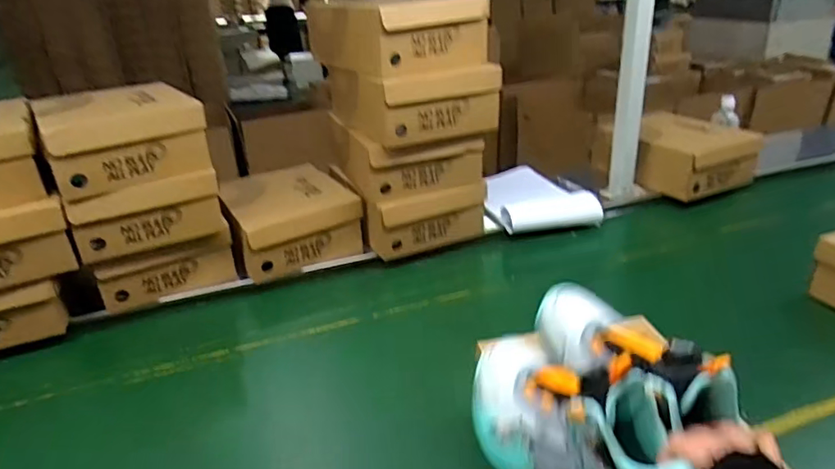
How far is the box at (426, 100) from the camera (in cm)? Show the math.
Edge pixels: (332, 112), (499, 102)
Real size: about 35.3 cm
Size in the image = sqrt((499 - 332)^2 + (112 - 102)^2) = 167 px
Focal length: about 550 px
Distance from the camera = focal length * real size / size in the image = 550 * 35.3 / 167 = 116.3 cm
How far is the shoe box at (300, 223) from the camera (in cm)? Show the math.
Edge pixels: (235, 238), (361, 201)
Real size: about 29.3 cm
Size in the image = sqrt((361 - 235)^2 + (238 - 201)^2) = 131 px
Distance from the camera = focal length * real size / size in the image = 550 * 29.3 / 131 = 123.0 cm
